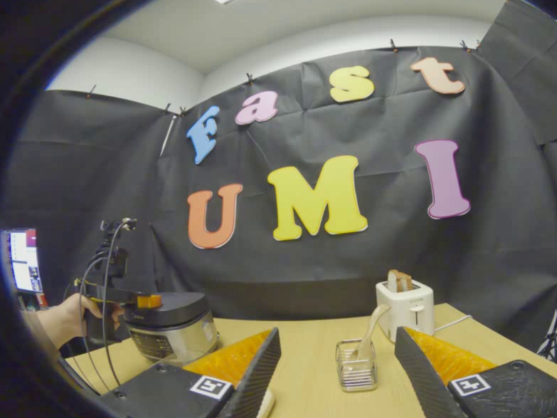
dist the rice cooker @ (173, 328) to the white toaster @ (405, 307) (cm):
55.7
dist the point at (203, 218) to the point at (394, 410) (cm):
106.6
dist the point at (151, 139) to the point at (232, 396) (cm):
161.9
